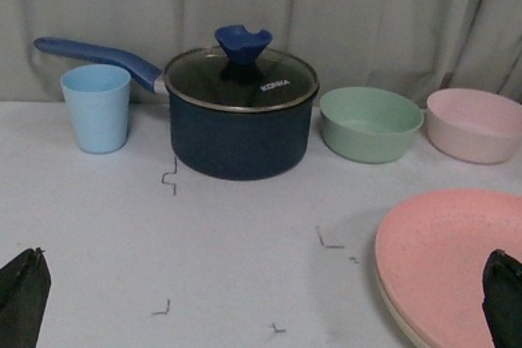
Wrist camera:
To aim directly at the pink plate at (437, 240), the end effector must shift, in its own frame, down.
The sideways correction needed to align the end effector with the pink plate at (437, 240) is 0.197 m to the right.
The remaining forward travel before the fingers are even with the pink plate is 0.288 m.
